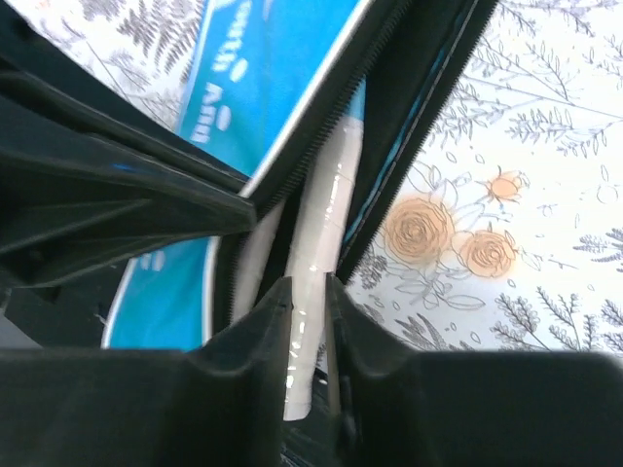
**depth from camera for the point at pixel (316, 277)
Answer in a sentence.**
I'd estimate 15.3 centimetres.

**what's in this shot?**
Black gripper parts are close to a blue zip case with a long white item sticking out, on a white surface with a plant print.

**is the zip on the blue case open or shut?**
It's open.

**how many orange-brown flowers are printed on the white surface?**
There are three, two large and one smaller.

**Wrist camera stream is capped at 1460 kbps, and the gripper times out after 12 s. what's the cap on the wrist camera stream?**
It's capped at 1460 kbps.

